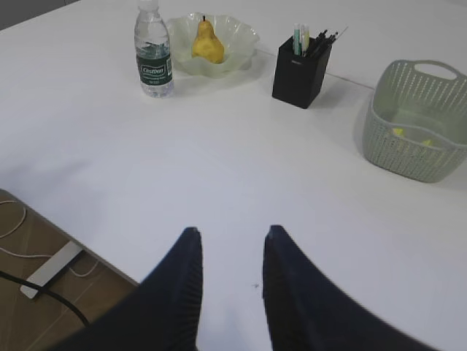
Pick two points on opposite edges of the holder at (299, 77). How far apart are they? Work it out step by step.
Real span: about 8.7 cm
Edges: (276, 67), (322, 78)
Span in the image = sqrt((322 - 276)^2 + (78 - 67)^2) = 47 px
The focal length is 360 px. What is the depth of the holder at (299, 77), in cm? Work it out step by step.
Depth = focal length * real span / span in the image = 360 * 8.7 / 47 = 66.6 cm
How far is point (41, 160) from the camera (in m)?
0.550
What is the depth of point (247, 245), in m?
0.455
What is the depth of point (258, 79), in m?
0.732
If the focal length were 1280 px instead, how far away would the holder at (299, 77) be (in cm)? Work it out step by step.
Depth = focal length * real span / span in the image = 1280 * 8.7 / 47 = 236.9 cm
